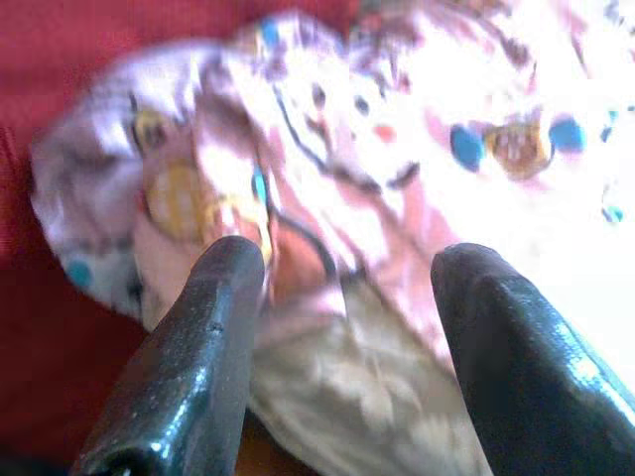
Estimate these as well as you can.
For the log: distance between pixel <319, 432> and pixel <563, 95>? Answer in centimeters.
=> 45.5 centimeters
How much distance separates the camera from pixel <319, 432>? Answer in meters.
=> 0.406 meters
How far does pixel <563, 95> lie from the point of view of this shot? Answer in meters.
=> 0.447 meters
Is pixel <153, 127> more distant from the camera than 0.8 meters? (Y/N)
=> N
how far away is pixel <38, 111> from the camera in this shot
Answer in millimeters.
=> 346 millimeters
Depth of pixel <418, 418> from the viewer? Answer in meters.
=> 0.337 meters
